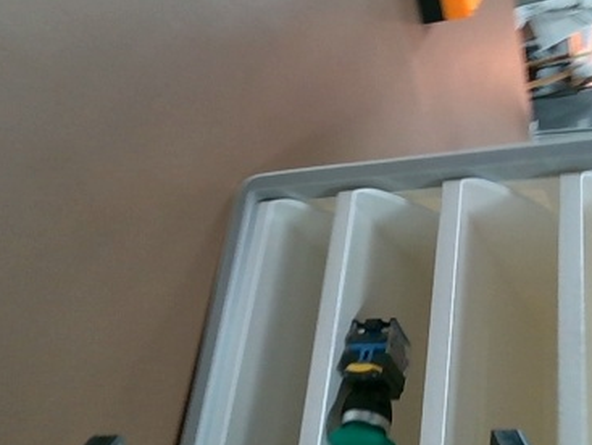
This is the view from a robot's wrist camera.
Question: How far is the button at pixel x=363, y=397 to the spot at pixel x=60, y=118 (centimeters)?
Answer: 21.6 centimeters.

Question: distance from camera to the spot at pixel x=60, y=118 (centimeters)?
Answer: 31.3 centimeters.

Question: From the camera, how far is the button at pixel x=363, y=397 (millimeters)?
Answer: 350 millimeters.

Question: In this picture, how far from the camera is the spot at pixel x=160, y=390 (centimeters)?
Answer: 36.4 centimeters.

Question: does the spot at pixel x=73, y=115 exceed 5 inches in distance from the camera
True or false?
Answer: True.

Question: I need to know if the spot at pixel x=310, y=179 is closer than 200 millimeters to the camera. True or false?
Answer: False.

